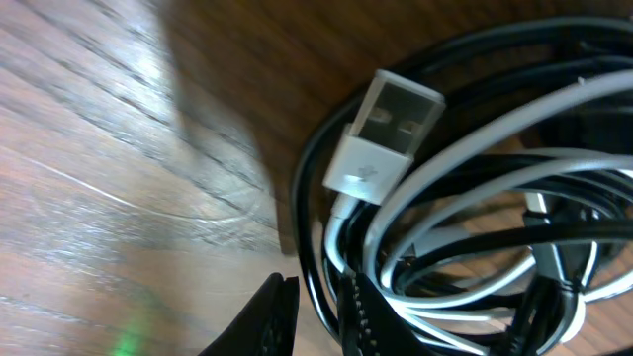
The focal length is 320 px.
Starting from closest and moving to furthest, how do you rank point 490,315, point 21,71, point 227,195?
1. point 21,71
2. point 227,195
3. point 490,315

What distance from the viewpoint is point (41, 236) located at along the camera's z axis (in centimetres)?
8.8

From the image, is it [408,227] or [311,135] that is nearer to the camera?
[311,135]

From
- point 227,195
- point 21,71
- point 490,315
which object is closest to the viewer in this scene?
point 21,71

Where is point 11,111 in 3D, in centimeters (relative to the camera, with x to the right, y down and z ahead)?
(-6.4, -1.4, 6.6)

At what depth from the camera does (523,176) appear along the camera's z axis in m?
0.076

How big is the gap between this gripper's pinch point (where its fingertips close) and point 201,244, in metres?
0.037

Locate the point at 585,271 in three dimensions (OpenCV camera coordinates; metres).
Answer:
(0.080, 0.028, 0.096)

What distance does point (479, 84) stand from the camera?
7.1 centimetres

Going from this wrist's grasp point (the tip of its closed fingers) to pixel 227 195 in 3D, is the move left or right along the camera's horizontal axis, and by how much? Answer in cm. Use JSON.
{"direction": "left", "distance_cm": 2.3}

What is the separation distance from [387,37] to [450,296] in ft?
0.296

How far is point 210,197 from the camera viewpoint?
86 millimetres

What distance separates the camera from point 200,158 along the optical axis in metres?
0.078

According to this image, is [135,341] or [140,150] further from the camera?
[135,341]

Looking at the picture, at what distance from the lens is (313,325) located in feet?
0.442

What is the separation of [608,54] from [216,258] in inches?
4.49

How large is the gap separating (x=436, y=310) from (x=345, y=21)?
0.335ft

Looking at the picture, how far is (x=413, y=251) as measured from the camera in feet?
0.328

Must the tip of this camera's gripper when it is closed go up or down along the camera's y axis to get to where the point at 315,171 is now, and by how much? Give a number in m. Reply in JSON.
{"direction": "up", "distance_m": 0.035}

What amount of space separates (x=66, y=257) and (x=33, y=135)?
4.3cm

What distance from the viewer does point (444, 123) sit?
77mm

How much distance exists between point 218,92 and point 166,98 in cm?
1.1

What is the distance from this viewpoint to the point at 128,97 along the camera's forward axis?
67 mm

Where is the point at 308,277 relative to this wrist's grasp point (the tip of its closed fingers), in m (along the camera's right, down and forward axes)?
(-0.002, -0.002, 0.007)

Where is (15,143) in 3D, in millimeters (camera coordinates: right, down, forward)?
(-67, -8, 70)

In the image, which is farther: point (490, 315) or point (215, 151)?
point (490, 315)
